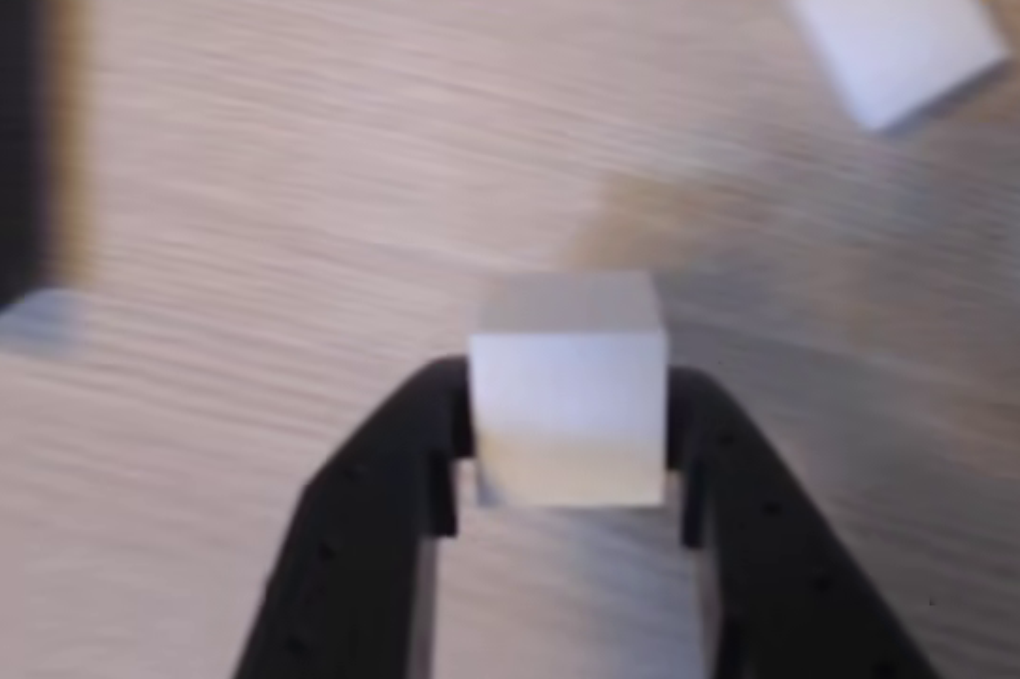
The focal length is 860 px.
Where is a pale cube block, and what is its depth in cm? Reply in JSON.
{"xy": [568, 385], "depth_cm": 12.0}
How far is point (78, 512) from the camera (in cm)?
21.1
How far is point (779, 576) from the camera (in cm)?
8.5
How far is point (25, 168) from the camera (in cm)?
20.2
